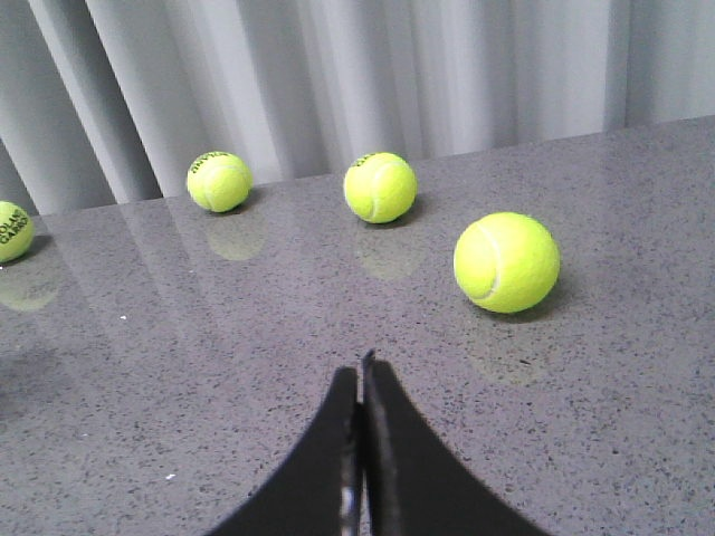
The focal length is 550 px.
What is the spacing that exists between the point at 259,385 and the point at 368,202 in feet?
0.66

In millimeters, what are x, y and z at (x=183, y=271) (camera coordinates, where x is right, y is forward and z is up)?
(-159, 514, -16)

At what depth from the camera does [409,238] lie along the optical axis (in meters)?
0.49

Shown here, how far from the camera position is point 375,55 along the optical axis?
610 millimetres

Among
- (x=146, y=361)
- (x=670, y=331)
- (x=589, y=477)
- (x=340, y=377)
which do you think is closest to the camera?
(x=340, y=377)

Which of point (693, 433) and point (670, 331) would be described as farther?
point (670, 331)

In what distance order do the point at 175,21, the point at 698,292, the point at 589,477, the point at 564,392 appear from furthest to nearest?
the point at 175,21 → the point at 698,292 → the point at 564,392 → the point at 589,477

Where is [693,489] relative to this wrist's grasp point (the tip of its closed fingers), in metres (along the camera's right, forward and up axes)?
(0.147, 0.129, -0.072)

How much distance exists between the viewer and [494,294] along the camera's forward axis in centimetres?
34.8

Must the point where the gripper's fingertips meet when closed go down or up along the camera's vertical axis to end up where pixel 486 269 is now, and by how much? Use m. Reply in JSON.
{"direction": "up", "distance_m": 0.023}

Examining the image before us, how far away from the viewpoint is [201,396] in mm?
360

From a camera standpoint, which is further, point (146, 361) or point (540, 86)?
point (540, 86)

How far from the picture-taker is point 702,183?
1.556 ft

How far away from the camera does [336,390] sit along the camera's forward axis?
10.0 centimetres

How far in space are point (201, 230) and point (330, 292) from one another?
0.22 meters

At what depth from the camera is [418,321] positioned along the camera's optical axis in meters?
0.39

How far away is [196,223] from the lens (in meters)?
0.61

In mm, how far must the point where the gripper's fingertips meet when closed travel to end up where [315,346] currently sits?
269

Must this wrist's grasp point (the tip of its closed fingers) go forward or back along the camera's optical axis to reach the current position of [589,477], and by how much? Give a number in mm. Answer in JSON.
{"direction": "forward", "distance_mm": 144}

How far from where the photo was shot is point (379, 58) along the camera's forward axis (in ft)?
2.01

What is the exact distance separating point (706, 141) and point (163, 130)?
0.59 meters

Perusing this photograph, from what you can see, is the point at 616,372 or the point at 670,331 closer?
the point at 616,372

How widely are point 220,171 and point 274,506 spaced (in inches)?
21.56

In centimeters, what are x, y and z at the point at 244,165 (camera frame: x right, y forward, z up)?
(-12.2, 61.2, 9.9)

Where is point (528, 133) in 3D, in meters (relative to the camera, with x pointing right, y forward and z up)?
(0.207, 0.653, 0.144)

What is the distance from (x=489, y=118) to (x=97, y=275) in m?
0.45

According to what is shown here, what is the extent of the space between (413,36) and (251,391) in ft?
1.42
